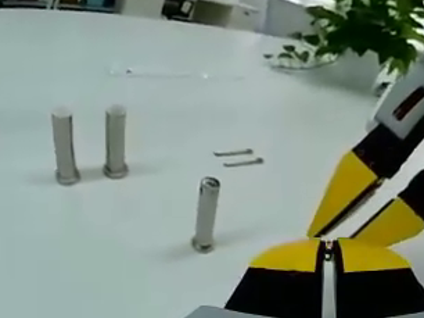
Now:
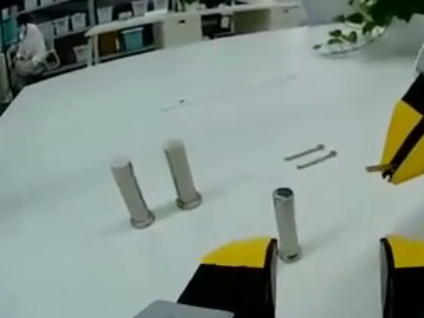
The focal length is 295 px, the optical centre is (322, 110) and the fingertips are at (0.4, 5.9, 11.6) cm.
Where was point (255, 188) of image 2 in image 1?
[181, 173]
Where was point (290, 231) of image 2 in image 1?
[209, 222]
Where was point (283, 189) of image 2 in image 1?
[212, 179]
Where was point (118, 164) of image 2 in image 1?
[60, 114]
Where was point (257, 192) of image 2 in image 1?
[181, 178]
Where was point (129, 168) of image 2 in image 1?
[69, 121]
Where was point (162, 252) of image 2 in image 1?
[83, 215]
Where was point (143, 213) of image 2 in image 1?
[70, 170]
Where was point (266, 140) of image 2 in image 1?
[200, 132]
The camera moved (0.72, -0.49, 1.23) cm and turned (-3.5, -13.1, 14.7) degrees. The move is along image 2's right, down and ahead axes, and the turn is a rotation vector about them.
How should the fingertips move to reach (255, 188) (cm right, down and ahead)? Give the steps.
In image 1: (181, 173)
Lens distortion: too large to triangulate
Depth ~ 28.0 cm
Right of the camera ~ -6.6 cm
Down from the camera ~ 7.7 cm
Offset = (right, down, depth) - fingertips = (-6.6, 7.7, 28.0) - (0.4, 5.9, 11.6) = (-7.0, 1.8, 16.4) cm
Between the fingers? no
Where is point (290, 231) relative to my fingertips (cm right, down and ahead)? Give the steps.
In image 1: (209, 222)
Lens distortion: too large to triangulate
Depth ~ 18.8 cm
Right of the camera ~ -2.2 cm
Down from the camera ~ 8.2 cm
Offset = (right, down, depth) - fingertips = (-2.2, 8.2, 18.8) - (0.4, 5.9, 11.6) = (-2.6, 2.3, 7.2) cm
Between the fingers? no
